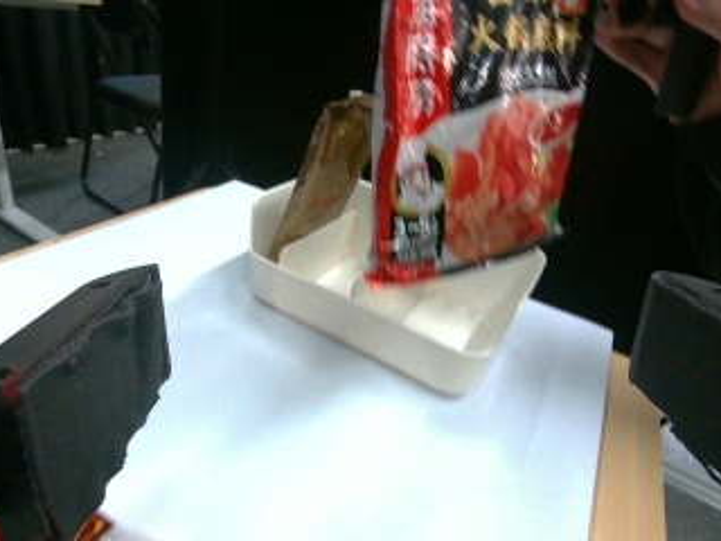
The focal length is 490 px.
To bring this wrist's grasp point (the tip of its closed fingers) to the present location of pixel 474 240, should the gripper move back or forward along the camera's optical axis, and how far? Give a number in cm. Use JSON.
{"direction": "forward", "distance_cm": 18.4}

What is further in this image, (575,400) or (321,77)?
(321,77)

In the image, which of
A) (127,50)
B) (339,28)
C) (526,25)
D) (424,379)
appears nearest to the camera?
(526,25)

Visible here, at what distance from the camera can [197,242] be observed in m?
0.512

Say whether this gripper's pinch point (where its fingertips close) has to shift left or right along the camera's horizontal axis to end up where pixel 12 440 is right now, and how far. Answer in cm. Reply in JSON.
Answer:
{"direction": "left", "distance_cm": 4.6}

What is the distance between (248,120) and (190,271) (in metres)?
1.050

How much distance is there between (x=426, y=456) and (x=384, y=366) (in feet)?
0.291

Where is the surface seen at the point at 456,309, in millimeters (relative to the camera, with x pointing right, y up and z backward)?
(94, -39, -483)

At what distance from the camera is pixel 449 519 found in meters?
0.294

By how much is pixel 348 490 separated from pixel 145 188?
1962mm

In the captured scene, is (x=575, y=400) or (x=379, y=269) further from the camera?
(x=575, y=400)

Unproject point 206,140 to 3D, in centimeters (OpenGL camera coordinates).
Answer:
(-47.0, 39.4, -147.9)

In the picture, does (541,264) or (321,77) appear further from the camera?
(321,77)

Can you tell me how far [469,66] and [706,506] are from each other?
1.357 m

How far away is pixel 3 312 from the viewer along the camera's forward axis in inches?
14.53

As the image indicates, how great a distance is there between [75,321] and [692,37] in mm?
342

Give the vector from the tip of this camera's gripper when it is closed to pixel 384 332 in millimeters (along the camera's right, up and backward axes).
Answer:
(10, -40, -265)

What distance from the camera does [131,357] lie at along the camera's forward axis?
0.243 ft

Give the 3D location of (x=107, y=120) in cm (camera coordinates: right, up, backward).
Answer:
(-124.5, 73.6, -237.3)

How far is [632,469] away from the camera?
1.229 ft

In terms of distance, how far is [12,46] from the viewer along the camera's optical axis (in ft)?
6.222

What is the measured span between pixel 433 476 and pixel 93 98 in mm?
2461

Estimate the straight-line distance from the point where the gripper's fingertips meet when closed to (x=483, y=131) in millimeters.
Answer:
193

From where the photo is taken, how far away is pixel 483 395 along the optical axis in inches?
15.54

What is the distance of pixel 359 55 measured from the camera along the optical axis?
1.221 metres

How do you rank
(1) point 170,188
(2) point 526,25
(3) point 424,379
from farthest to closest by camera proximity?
(1) point 170,188 > (3) point 424,379 > (2) point 526,25

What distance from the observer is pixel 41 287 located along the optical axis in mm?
403
